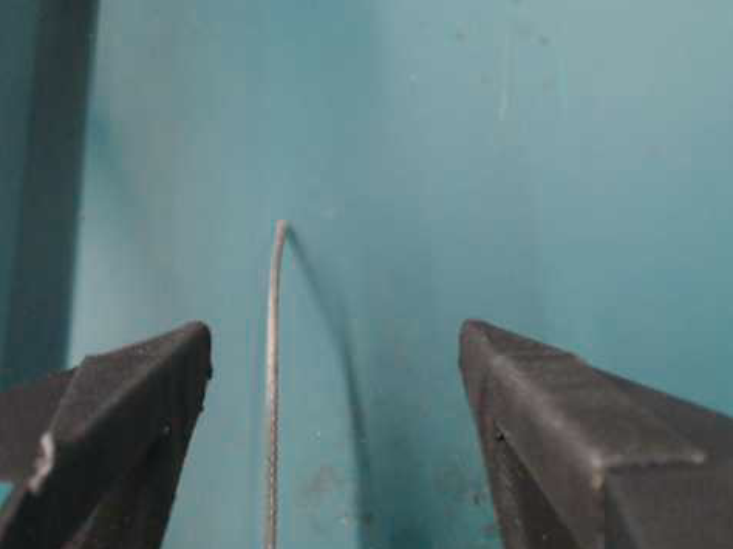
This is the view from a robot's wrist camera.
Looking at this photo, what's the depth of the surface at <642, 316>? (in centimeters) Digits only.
21.1

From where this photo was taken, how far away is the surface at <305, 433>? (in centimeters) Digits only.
20.4

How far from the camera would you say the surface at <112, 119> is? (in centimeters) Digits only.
23.3

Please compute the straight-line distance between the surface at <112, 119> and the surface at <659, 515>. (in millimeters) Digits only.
183

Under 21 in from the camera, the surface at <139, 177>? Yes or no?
Yes

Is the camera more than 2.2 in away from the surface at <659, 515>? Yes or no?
Yes

